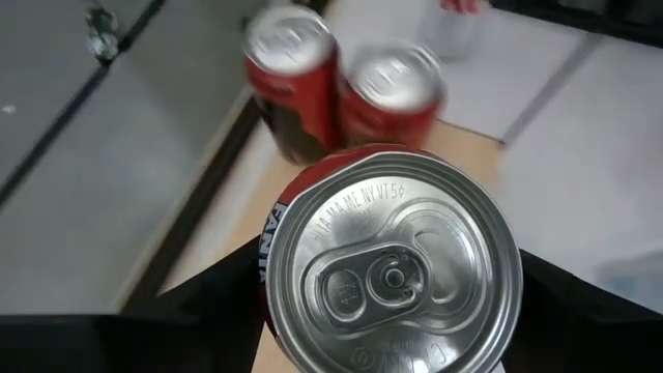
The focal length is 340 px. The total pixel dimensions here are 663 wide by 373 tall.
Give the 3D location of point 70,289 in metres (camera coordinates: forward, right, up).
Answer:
(1.188, -0.944, -0.355)

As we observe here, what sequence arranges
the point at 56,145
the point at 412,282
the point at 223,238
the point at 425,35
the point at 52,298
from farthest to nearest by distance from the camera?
the point at 56,145
the point at 52,298
the point at 425,35
the point at 223,238
the point at 412,282

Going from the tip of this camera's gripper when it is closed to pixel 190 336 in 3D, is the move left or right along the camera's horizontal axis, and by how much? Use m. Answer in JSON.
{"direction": "left", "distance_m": 0.036}

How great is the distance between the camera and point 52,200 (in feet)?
4.325

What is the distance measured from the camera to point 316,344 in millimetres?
73

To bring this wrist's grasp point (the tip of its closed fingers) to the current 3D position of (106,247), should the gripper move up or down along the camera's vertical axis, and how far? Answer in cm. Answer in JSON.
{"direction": "down", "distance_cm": 19.2}

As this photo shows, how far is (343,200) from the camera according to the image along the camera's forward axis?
0.256ft

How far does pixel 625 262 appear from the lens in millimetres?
306

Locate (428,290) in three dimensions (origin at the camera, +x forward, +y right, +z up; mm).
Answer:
(74, 21, -22)

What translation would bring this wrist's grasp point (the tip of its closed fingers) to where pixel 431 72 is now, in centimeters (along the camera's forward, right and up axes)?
(8.3, 4.6, 8.7)

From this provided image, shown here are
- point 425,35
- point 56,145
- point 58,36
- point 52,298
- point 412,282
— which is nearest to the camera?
point 412,282

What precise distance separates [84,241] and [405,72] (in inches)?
57.71

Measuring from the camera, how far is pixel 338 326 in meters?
0.074

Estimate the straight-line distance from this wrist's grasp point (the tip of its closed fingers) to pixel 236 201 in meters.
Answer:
0.256

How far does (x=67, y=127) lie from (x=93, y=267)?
0.661m

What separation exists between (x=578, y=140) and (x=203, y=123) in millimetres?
1352

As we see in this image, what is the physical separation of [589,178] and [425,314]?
1.180ft

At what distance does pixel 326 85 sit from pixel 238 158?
0.180 metres

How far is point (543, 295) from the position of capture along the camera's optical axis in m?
0.070

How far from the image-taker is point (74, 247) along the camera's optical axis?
1244 mm

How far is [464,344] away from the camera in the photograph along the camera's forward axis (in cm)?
7.1

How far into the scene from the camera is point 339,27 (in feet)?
1.412

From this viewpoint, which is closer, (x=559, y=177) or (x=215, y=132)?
(x=559, y=177)

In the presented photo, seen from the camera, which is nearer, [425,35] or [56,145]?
[425,35]

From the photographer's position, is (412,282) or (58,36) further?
(58,36)

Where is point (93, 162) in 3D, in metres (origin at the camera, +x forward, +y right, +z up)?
(1.371, -0.994, 0.117)
